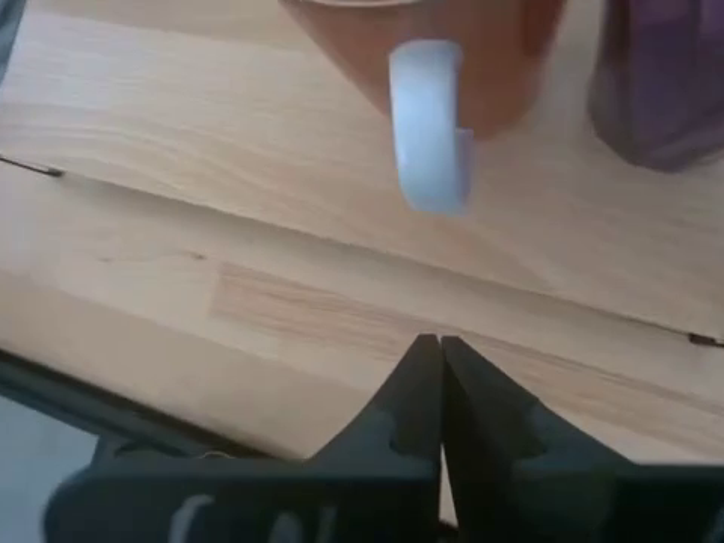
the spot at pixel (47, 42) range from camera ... 12 in
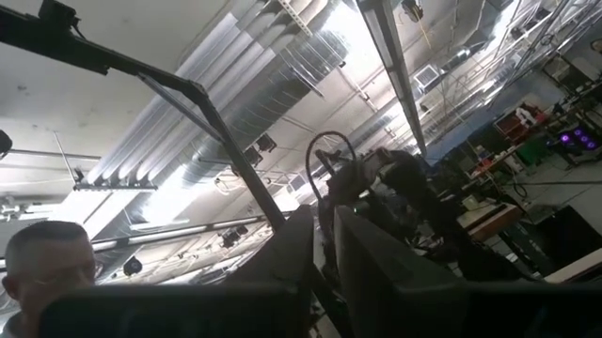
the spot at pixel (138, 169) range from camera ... 108 in
